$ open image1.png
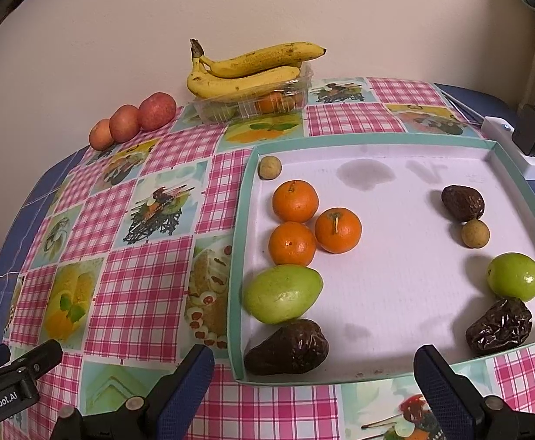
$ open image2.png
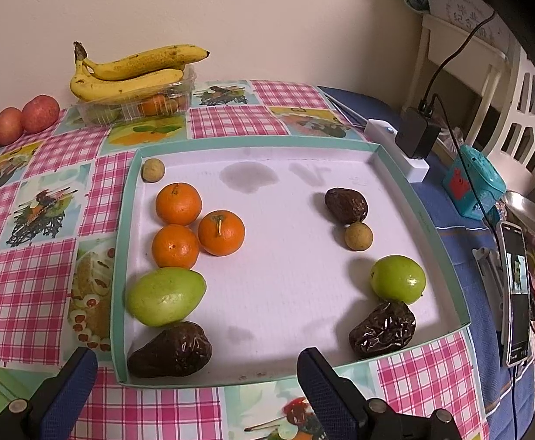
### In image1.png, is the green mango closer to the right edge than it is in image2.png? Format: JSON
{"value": "yes"}

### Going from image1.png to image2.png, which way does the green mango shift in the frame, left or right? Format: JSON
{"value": "left"}

